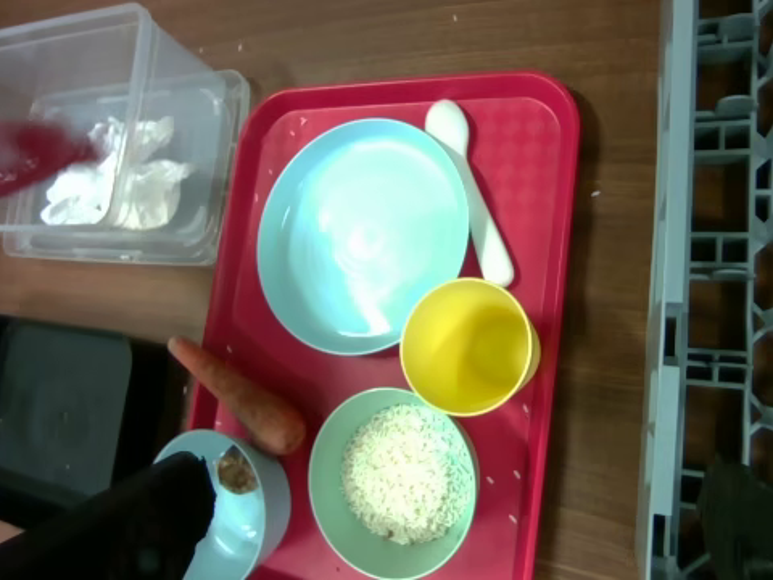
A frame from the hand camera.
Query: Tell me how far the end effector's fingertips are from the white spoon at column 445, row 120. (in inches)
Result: Around 14 inches
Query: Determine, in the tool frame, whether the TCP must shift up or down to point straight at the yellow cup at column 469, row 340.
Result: Down
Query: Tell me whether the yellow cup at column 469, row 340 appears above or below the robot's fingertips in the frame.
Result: Above
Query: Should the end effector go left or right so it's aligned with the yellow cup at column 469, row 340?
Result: Right
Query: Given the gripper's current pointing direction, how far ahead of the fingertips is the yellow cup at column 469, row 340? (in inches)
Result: Around 9 inches
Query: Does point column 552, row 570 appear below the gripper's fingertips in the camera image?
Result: Yes
